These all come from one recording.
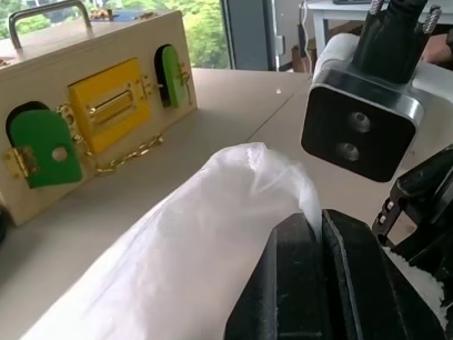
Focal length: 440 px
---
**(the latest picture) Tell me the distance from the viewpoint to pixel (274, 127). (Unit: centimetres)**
53.5

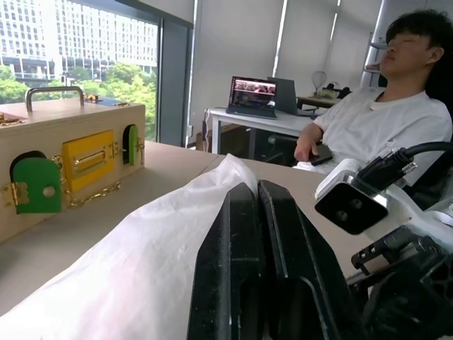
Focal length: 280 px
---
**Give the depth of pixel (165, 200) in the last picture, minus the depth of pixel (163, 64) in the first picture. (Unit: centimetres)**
-42.2

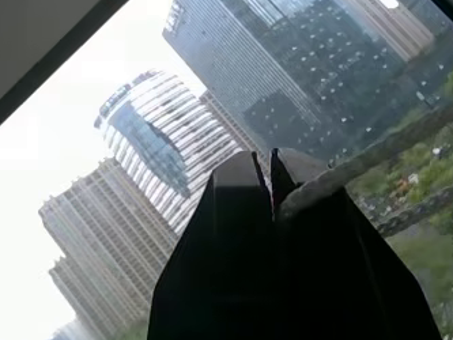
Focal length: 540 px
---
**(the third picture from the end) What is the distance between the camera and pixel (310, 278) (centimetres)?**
6.6

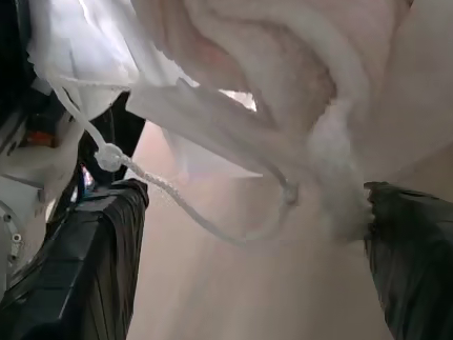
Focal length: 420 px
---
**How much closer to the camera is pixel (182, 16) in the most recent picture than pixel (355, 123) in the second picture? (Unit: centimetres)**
84.0

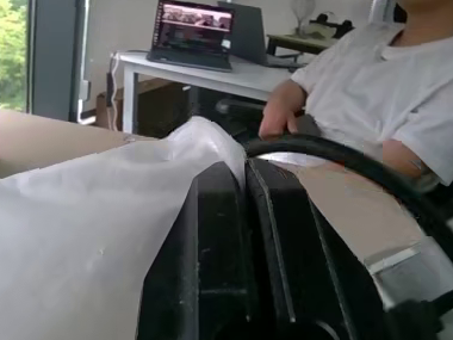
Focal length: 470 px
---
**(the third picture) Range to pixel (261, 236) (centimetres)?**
7.1

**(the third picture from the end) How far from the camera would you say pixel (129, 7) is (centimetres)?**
97.2

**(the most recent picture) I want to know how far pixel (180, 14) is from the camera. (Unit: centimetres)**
122.7

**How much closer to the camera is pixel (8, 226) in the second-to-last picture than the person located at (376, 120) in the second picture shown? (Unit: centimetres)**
66.5

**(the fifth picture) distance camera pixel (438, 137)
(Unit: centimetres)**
89.7

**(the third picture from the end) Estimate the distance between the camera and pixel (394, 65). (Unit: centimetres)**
92.6

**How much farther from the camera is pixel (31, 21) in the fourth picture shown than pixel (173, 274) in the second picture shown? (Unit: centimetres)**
3.5

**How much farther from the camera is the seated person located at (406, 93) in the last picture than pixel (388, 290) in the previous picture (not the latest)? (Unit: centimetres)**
84.2

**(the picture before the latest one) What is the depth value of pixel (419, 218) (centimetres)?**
7.4

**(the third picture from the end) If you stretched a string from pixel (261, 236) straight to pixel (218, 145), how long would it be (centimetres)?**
90.5

